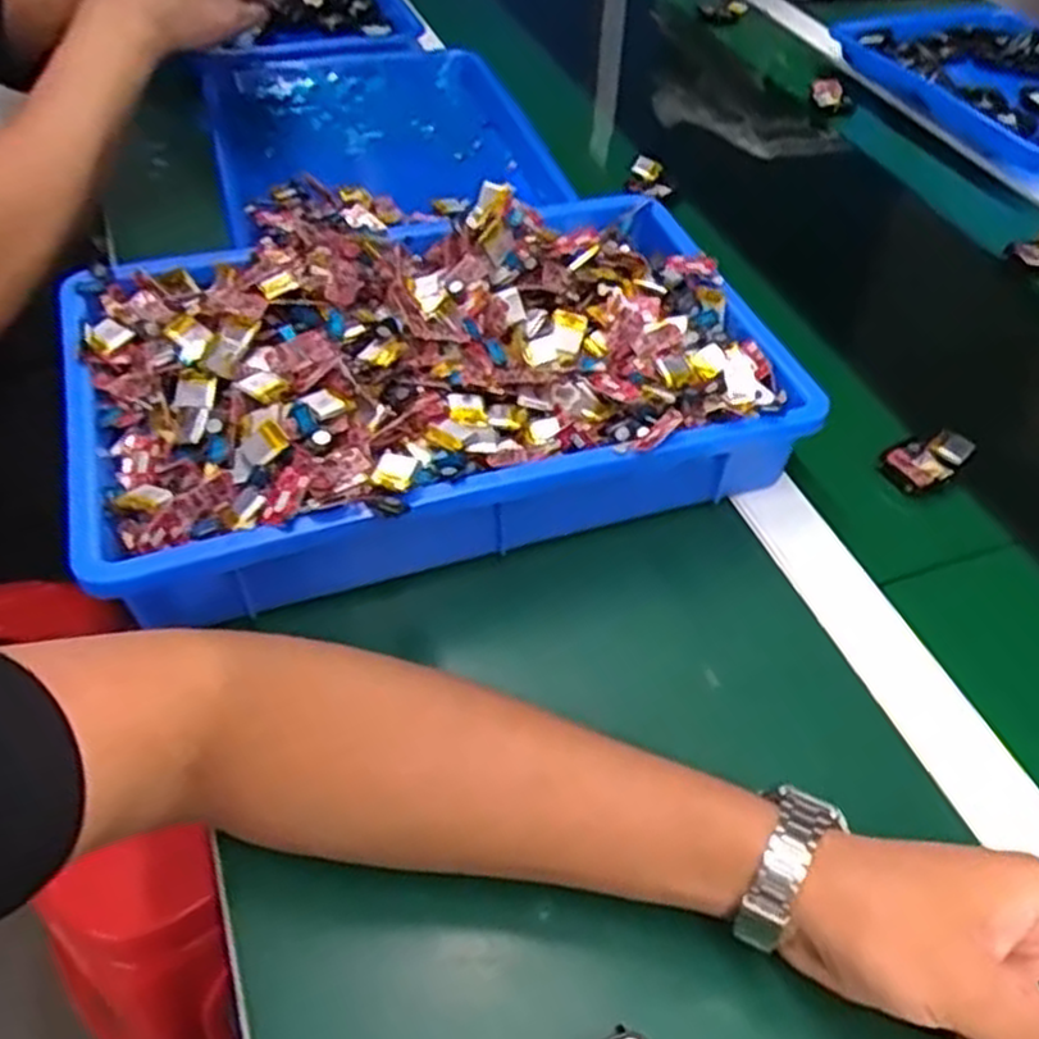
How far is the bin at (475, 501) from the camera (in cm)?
53.2
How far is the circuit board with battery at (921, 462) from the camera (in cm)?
57.0
